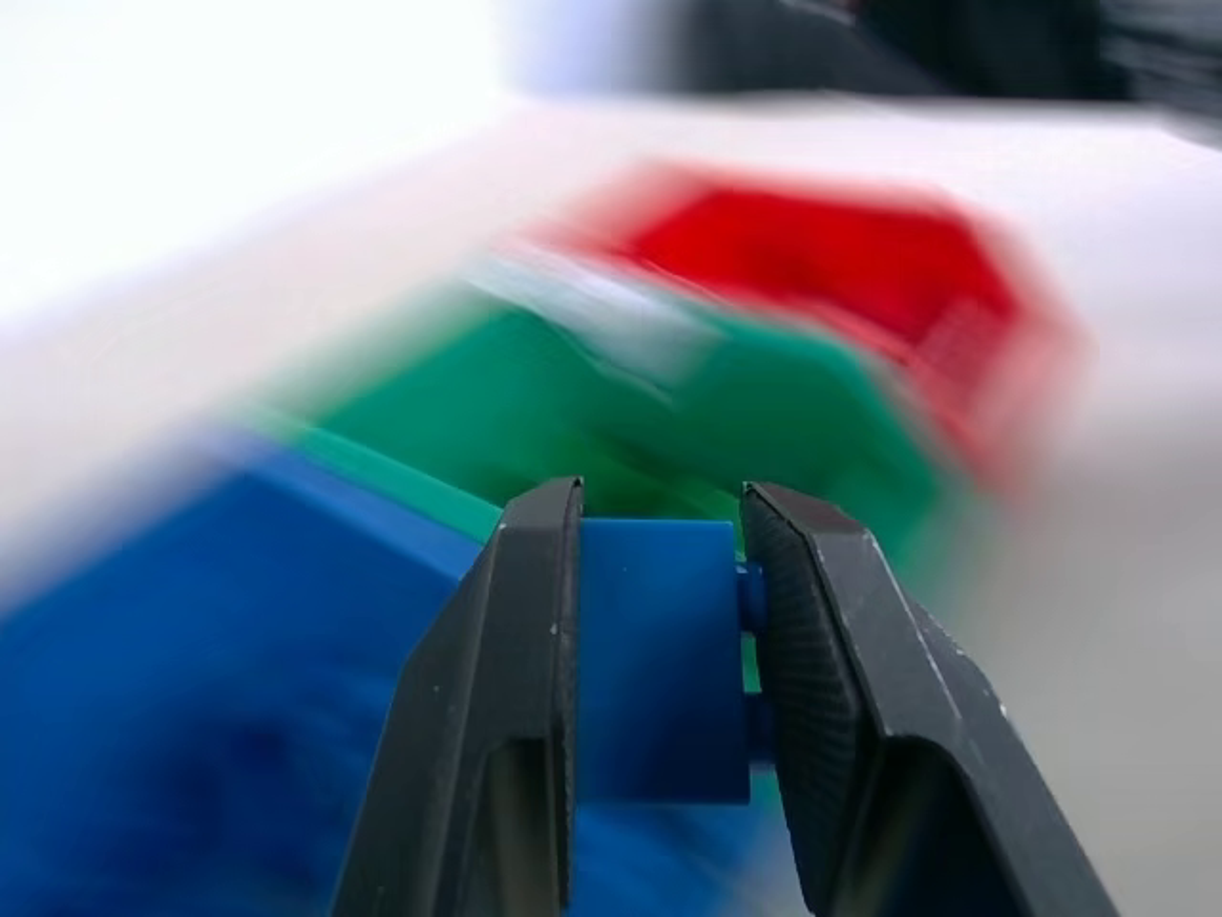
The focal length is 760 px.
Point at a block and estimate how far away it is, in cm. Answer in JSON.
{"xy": [657, 660], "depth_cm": 8.3}
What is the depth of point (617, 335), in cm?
25.8
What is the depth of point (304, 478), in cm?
19.2
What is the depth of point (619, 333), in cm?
25.8
